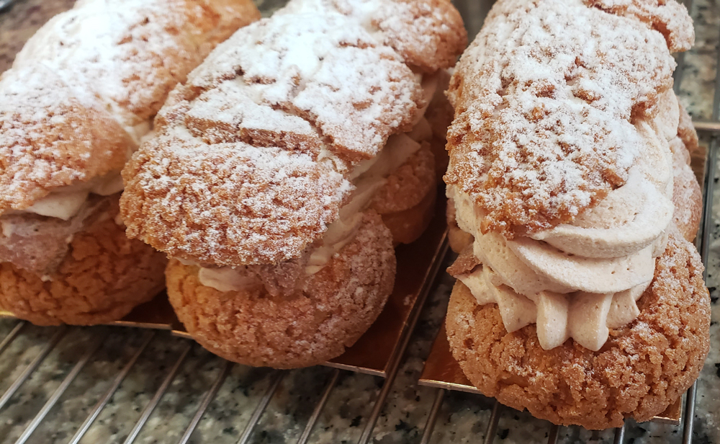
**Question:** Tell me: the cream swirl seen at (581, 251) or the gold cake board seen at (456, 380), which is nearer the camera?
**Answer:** the cream swirl

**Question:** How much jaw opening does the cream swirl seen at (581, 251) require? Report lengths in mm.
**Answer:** 48 mm

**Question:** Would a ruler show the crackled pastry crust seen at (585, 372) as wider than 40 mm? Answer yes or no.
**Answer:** yes

